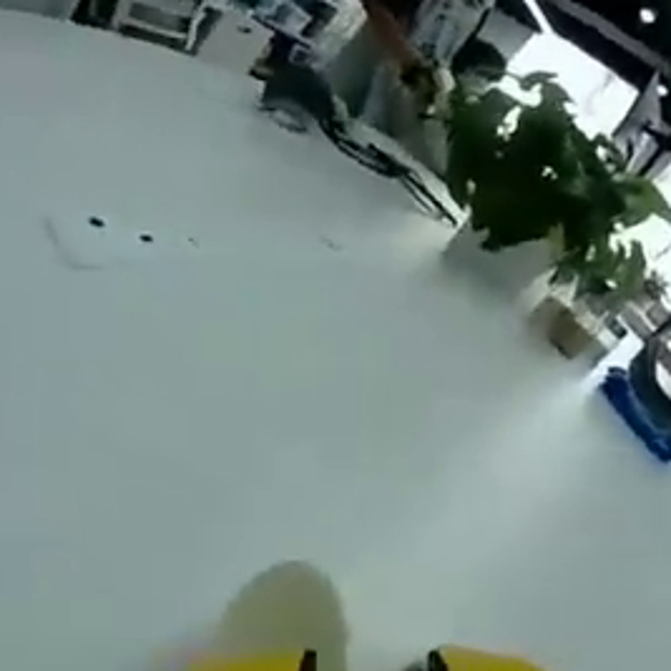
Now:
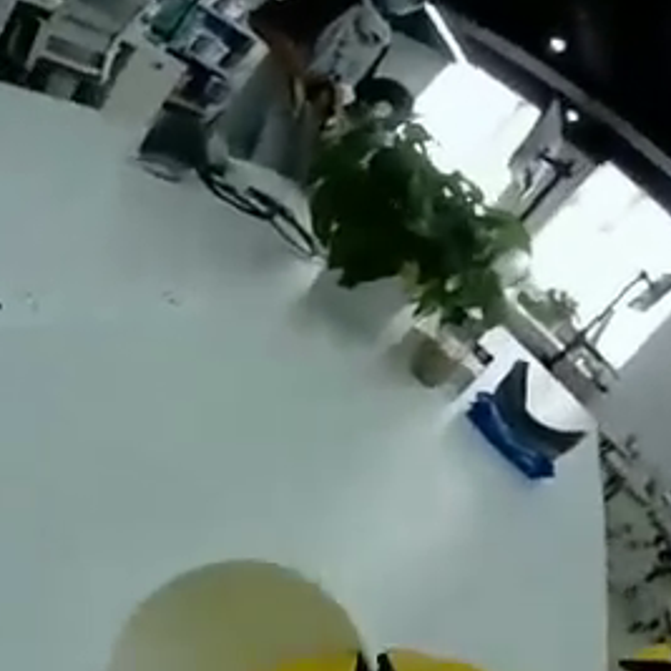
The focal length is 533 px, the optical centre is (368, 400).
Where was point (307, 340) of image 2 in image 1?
[447, 300]
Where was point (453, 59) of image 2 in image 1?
[538, 29]
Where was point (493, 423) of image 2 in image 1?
[628, 400]
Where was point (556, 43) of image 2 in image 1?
[646, 15]
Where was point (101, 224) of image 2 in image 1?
[237, 168]
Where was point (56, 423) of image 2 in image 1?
[227, 378]
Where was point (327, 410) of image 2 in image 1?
[488, 377]
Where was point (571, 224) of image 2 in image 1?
hidden
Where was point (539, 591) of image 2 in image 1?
out of view
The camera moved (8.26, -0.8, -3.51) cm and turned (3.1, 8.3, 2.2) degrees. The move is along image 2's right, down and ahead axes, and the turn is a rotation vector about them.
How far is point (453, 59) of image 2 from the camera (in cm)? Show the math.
In image 1: (538, 29)
Lens distortion: too large to triangulate
Depth by eye ≈ 528.8 cm
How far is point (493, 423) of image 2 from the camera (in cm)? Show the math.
In image 1: (628, 400)
Lens distortion: too large to triangulate
Depth by eye ≈ 82.0 cm
